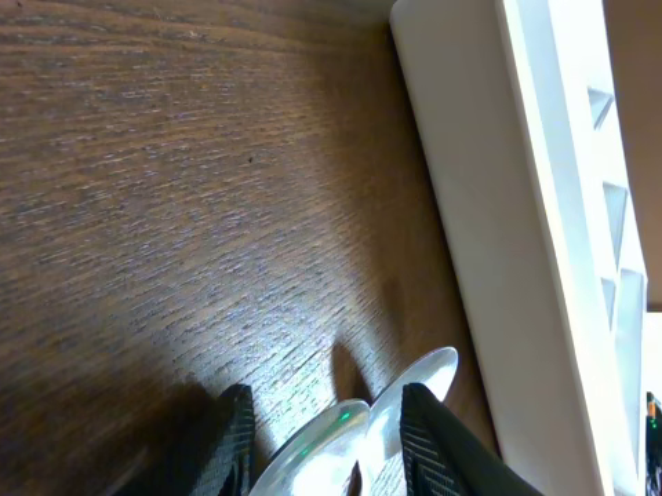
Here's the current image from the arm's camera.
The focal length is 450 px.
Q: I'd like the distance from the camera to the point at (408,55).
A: about 17.5 cm
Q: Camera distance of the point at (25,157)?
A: about 7.2 cm
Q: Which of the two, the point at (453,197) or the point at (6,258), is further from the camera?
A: the point at (453,197)
